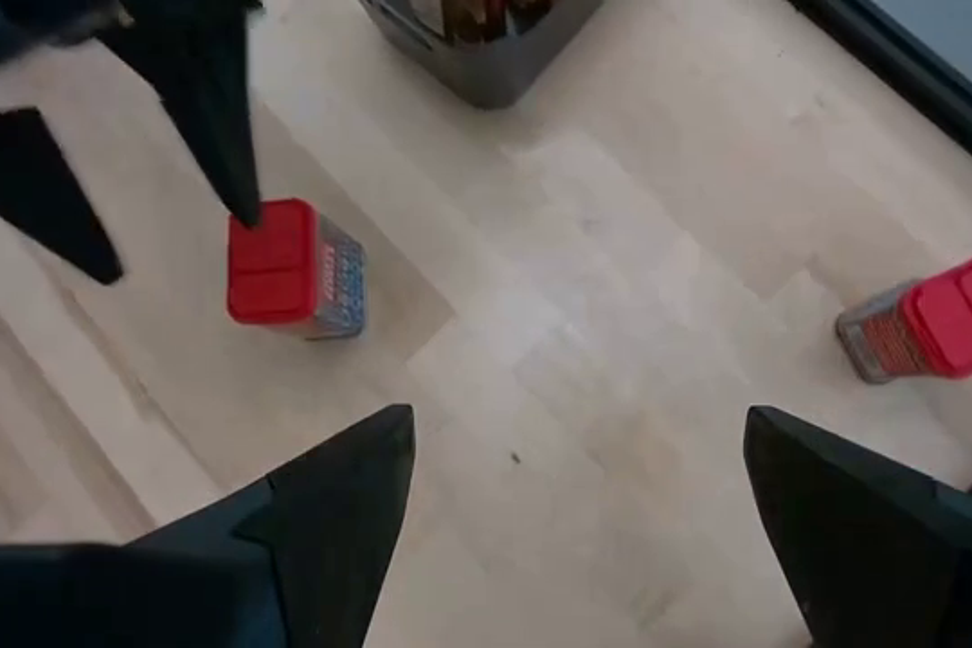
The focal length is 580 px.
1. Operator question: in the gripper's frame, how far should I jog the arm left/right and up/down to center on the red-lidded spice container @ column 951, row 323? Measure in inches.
right 7.3 inches; down 1.4 inches
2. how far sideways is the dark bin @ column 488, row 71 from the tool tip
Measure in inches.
left 1.2 inches
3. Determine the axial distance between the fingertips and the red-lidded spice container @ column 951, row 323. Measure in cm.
about 15.5 centimeters
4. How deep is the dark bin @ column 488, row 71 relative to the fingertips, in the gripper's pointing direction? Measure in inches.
about 10.6 inches
